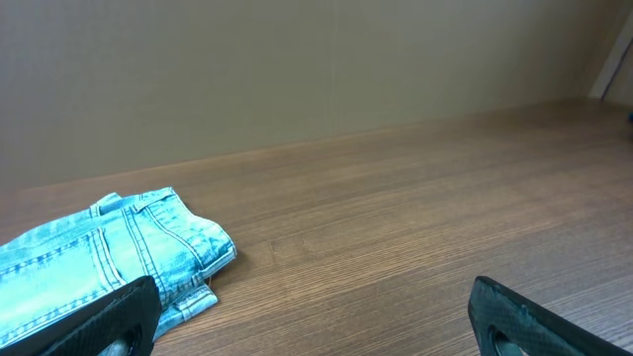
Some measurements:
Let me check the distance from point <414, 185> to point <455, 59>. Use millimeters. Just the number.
357

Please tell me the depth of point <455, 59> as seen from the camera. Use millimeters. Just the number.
682

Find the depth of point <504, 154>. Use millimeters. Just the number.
575

